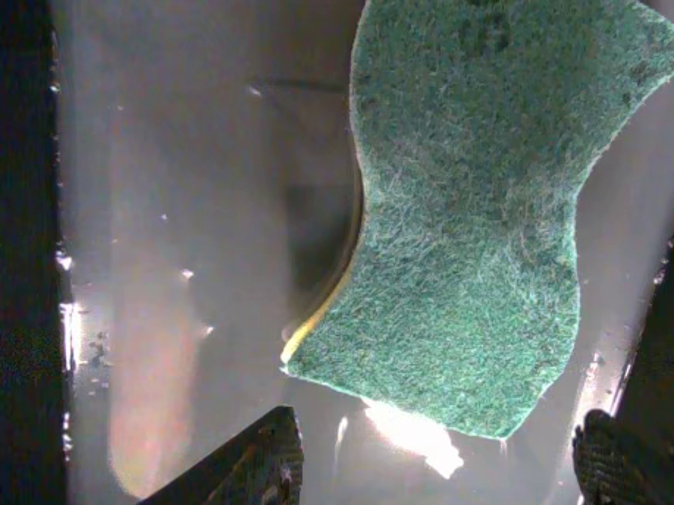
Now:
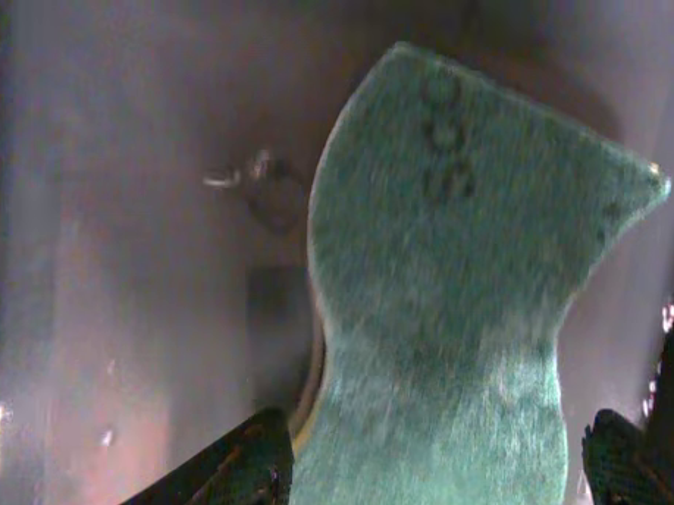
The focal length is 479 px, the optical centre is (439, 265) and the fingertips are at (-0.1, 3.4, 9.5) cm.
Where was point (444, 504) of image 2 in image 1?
[467, 339]
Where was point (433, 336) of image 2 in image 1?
[464, 186]
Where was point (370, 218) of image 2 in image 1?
[409, 68]
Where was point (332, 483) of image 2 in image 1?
[369, 317]
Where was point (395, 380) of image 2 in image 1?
[428, 227]
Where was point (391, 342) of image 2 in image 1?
[425, 191]
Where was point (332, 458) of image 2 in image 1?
[369, 296]
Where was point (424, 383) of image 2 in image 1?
[453, 229]
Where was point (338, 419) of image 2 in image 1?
[376, 260]
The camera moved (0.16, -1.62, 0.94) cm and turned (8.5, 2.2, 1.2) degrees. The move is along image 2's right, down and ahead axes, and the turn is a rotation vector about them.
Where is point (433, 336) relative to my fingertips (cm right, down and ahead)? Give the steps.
In image 1: (464, 186)
Lens distortion: small
Without the rotation = (464, 186) rotated by (-8.5, -2.2, -1.2) degrees = (444, 258)
Parallax in y = 258 - 336 = -78 px
Pixels from centre = 258 - 265 = -7 px
Depth = (focal length * move down - pixels from centre * move ahead) / parallax = (479 * (-1.62) - (-7) * 0.94) / (-78) = (-775.98 - (-6.58)) / (-78) = -769.4 / (-78) = 9.9 cm
Right of the camera = (x - centre x) * depth / focal length = (433 - 439) * 9.9 / 479 = -0.1 cm
Down from the camera = (y - centre y) * depth / focal length = (336 - 265) * 9.9 / 479 = 1.5 cm
Offset = (right, down, depth) - fingertips = (-0.1, 1.5, 9.9) - (-0.1, 3.4, 9.5) = (0.0, -1.9, 0.4) cm
Is that point where the fingertips would close? maybe
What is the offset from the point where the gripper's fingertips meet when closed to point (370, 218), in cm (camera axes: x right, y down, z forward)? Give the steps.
In image 1: (409, 68)
Lens distortion: small
Without the rotation = (409, 68) rotated by (-8.5, -2.2, -1.2) degrees = (389, 147)
Parallax in y = 147 - 218 = -71 px
Pixels from centre = 147 - 265 = -118 px
Depth = (focal length * move down - pixels from centre * move ahead) / parallax = (479 * (-1.62) - (-118) * 0.94) / (-71) = (-775.98 - (-110.92)) / (-71) = -665.06 / (-71) = 9.4 cm
Right of the camera = (x - centre x) * depth / focal length = (370 - 439) * 9.4 / 479 = -1.4 cm
Down from the camera = (y - centre y) * depth / focal length = (218 - 265) * 9.4 / 479 = -0.9 cm
Offset = (right, down, depth) - fingertips = (-1.4, -0.9, 9.4) - (-0.1, 3.4, 9.5) = (-1.3, -4.3, -0.1) cm
Is that point where the fingertips would close? no
